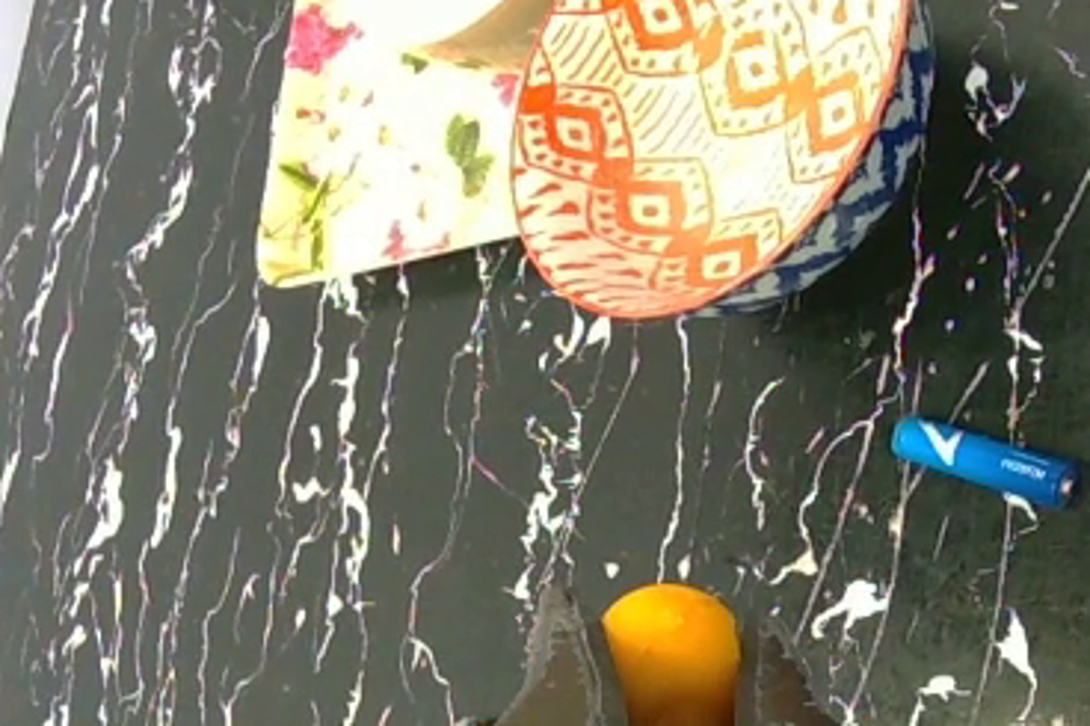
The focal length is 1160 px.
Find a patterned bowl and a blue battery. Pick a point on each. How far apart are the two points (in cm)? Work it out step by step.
Patterned bowl: at (727, 78), depth ≈ 31.6 cm
Blue battery: at (1044, 478), depth ≈ 24.7 cm
Difference in the image plane ≈ 12.8 cm
Depth difference = 31.6 − 24.7 = 6.9 cm
Distance = √(difference in the image plane² + depth difference²) = √(12.8² + 6.9²) = 14.5 cm
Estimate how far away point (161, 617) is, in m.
0.489
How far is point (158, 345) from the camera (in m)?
0.530
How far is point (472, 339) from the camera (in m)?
0.390
